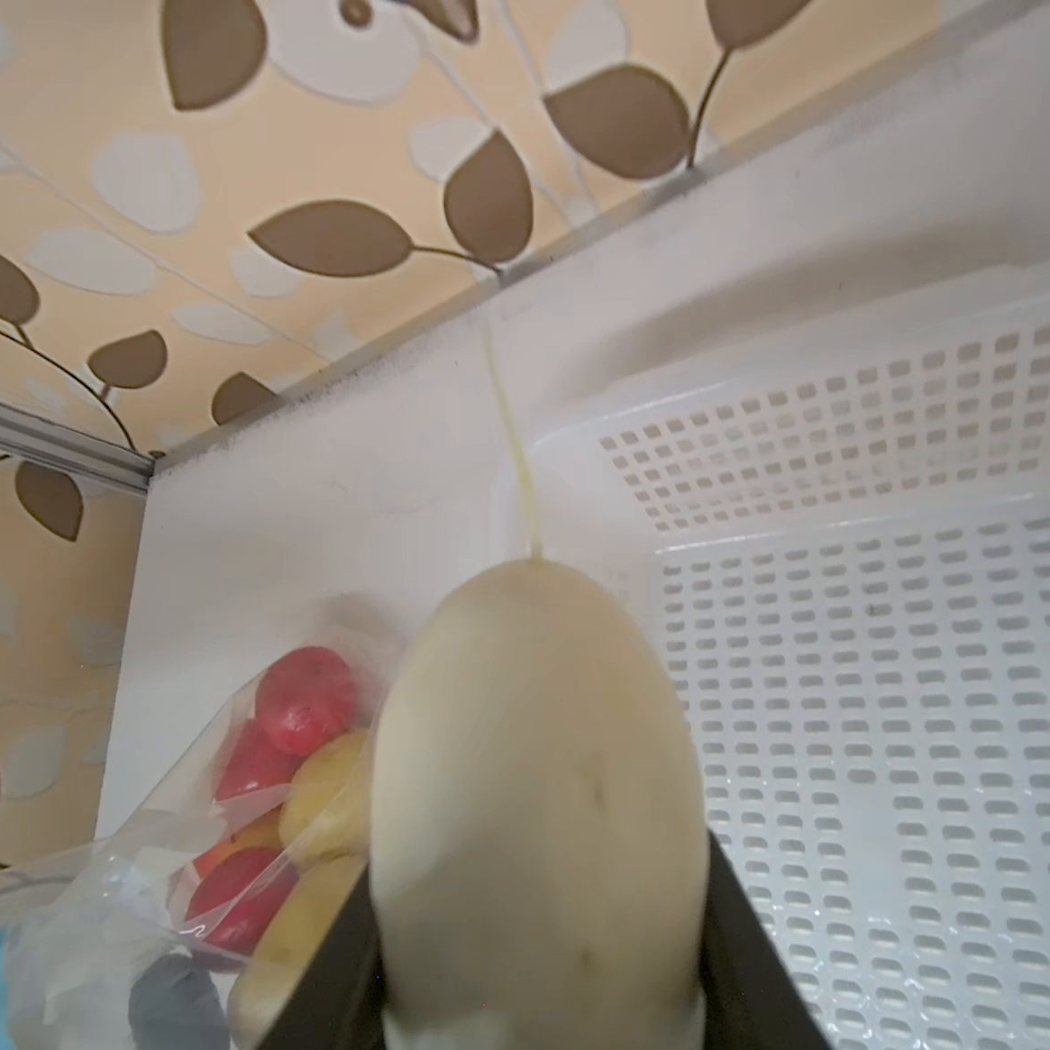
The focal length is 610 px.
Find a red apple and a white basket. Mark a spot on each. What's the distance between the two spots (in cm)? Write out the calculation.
Red apple: pixel (303, 704), depth ≈ 38.5 cm
White basket: pixel (981, 534), depth ≈ 26.4 cm
Gap across the image ≈ 35.6 cm
Depth gap = 38.5 - 26.4 = 12.1 cm
Straight-line distance = √(gap across the image² + depth gap²) = √(35.6² + 12.1²) = 37.6 cm
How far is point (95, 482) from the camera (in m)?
0.702
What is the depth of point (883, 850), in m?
0.253
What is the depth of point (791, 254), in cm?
34.9
